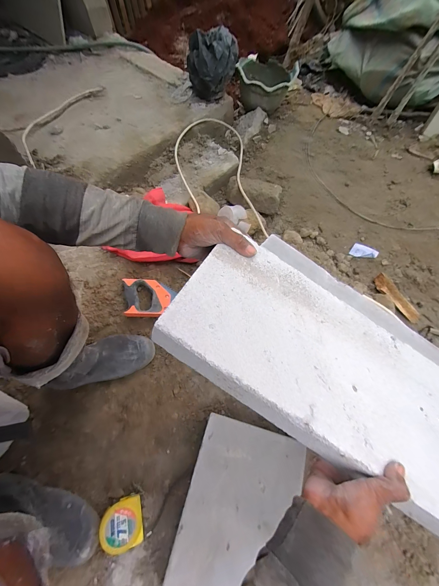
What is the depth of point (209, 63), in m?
0.82
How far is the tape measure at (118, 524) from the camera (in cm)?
46.2
